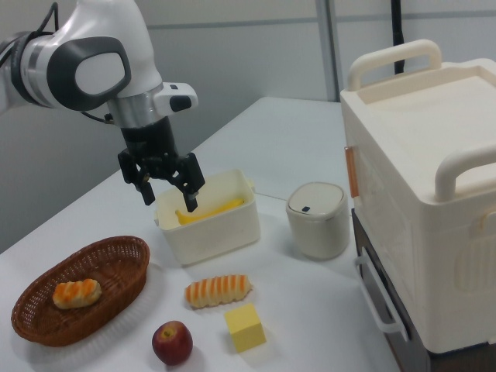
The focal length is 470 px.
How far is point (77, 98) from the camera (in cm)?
58.5
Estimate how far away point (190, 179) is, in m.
0.735
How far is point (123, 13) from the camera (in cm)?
61.8
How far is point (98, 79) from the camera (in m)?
0.593
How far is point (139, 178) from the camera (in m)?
0.784
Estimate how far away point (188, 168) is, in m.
0.728
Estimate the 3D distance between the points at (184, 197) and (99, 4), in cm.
31.2
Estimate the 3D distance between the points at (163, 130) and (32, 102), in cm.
18.3
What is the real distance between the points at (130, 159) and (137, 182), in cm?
4.2
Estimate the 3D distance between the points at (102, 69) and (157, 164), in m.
0.195
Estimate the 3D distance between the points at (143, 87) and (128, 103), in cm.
3.1
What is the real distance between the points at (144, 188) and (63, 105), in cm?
25.3
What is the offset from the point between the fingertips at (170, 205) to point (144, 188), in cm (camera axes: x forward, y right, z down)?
0.0, -4.6, -2.9
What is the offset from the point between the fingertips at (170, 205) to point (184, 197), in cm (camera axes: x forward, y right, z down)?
-4.6, 3.0, -1.6
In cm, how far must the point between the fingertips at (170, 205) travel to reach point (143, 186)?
5.7
